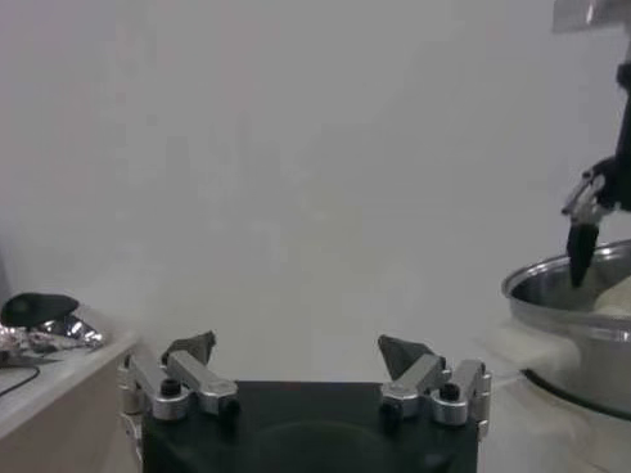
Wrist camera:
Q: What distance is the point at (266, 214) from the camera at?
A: Approximately 71.4 cm.
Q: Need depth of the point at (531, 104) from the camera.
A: Approximately 69.2 cm.
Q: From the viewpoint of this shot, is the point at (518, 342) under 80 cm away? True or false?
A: True.
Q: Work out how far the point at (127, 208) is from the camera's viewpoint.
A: Approximately 72.2 cm.
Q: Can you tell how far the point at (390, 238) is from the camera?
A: Approximately 70.8 cm.
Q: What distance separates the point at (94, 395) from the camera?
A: Approximately 73.5 cm.
